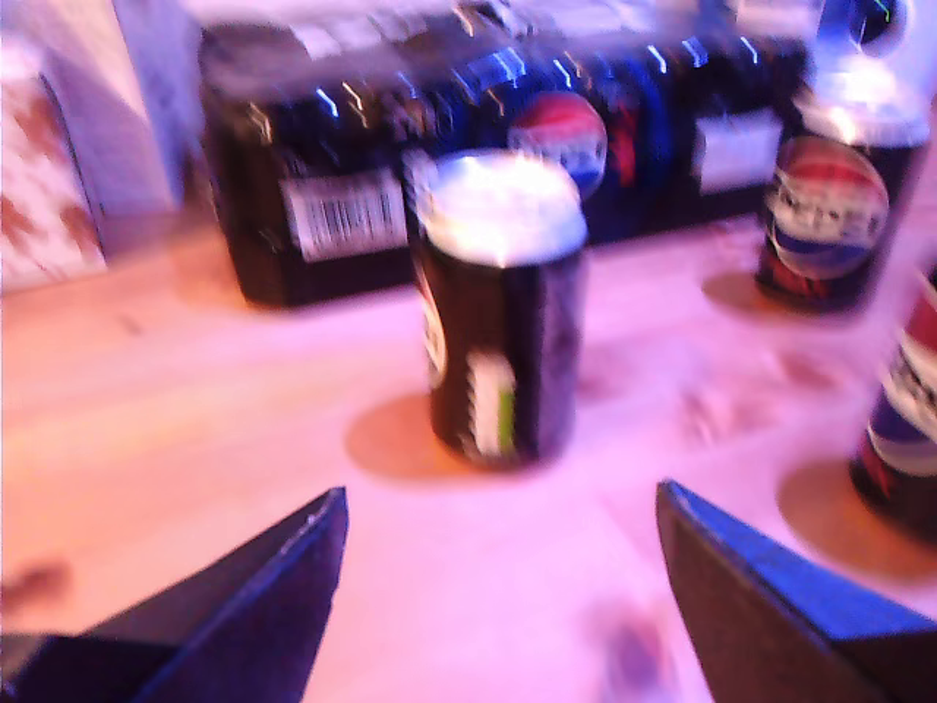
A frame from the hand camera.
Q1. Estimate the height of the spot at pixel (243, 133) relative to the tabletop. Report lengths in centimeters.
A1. 10.7 cm

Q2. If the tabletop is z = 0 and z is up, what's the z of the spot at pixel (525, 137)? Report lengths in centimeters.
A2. 8.8 cm

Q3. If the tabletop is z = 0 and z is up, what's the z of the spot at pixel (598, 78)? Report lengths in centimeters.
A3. 11.4 cm

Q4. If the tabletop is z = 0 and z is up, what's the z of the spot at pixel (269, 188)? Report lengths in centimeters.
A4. 8.0 cm

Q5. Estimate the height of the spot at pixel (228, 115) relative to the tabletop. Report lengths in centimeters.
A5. 11.5 cm

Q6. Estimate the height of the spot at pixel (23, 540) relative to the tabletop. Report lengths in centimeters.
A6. 0.0 cm

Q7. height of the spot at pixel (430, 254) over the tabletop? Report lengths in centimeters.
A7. 10.1 cm

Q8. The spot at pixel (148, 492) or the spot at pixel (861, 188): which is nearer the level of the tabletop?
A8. the spot at pixel (148, 492)

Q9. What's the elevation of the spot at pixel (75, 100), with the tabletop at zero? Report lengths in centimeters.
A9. 9.1 cm

